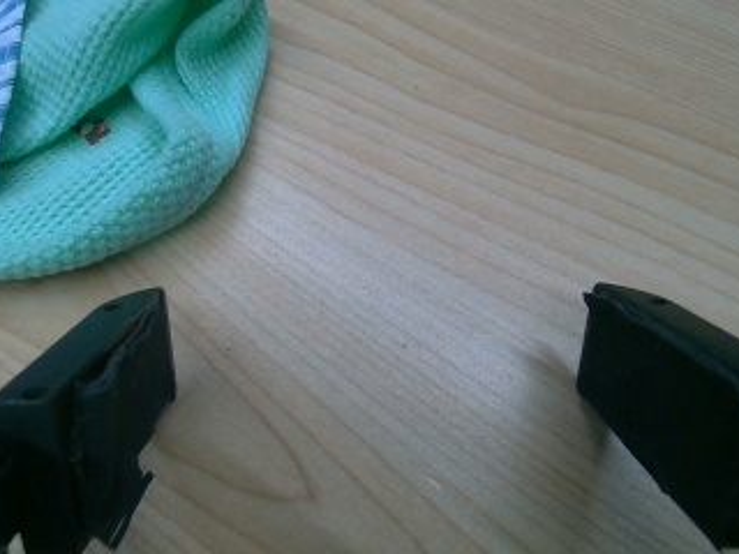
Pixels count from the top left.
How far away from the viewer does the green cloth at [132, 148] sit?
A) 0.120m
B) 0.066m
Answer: A
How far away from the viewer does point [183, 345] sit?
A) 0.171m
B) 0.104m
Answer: B
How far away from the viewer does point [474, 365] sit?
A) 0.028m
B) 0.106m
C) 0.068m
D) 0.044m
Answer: B
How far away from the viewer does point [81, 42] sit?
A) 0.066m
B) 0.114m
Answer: B
